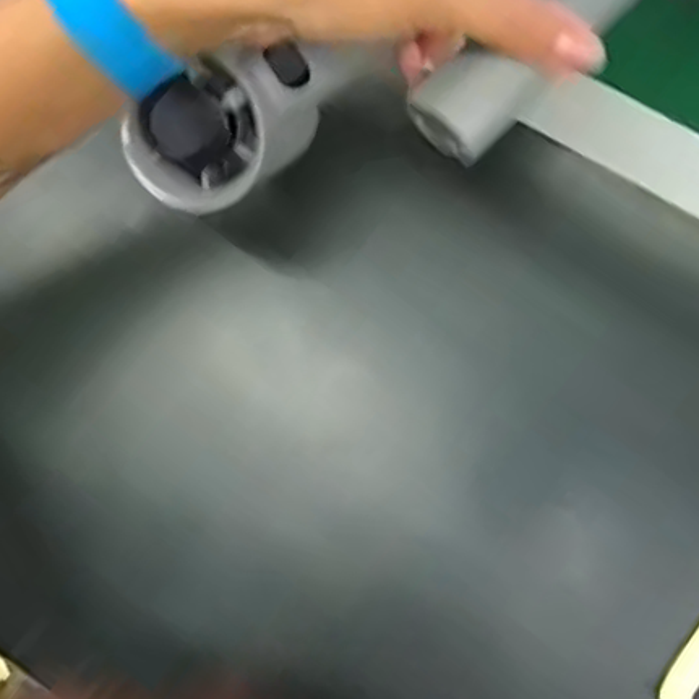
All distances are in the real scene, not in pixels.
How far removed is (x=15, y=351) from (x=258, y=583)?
6.02 inches

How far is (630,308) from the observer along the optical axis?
1.479 ft

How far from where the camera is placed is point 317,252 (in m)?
0.466

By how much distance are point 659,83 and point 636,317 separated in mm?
120

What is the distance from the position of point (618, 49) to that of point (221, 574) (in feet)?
1.044

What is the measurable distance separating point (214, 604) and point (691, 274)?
0.267 meters

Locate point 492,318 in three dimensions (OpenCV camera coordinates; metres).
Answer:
(0.072, -0.016, 0.471)

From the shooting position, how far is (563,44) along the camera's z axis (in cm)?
27.1

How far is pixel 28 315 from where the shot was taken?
17.34 inches

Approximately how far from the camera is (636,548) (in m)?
0.440

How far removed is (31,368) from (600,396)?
269 mm

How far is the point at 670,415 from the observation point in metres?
0.441

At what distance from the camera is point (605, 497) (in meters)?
0.452

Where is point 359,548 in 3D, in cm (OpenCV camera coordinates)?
(0.5, 9.3, 45.1)

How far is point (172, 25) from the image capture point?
0.260 metres

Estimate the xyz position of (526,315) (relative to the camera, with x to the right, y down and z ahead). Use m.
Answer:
(0.089, -0.017, 0.467)

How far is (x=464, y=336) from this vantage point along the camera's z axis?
0.474 meters

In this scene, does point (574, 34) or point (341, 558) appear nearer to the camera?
point (574, 34)

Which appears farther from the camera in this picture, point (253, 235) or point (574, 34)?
point (253, 235)

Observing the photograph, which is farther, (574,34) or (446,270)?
(446,270)

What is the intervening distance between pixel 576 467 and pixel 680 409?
57 millimetres
